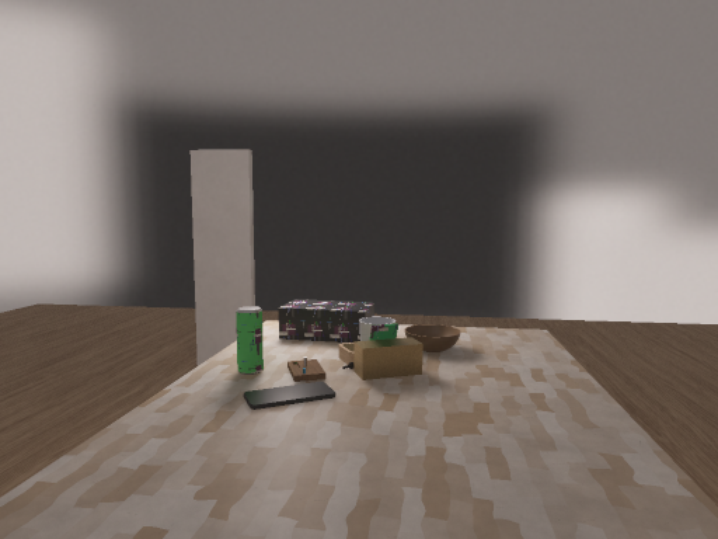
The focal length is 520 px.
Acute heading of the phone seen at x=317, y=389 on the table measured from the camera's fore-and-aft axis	67 deg
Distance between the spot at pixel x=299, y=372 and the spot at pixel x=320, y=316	30.4 cm
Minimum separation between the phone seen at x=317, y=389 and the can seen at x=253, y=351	11.1 cm
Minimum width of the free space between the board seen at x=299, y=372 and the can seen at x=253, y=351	5.2 cm
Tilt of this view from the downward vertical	84 deg
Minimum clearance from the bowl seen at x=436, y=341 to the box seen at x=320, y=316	10.2 cm
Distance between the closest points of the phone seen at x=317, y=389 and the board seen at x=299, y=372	3.3 cm
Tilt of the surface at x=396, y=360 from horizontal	90 deg
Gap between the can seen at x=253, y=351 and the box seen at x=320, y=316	24.7 cm
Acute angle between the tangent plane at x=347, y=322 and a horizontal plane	90 deg
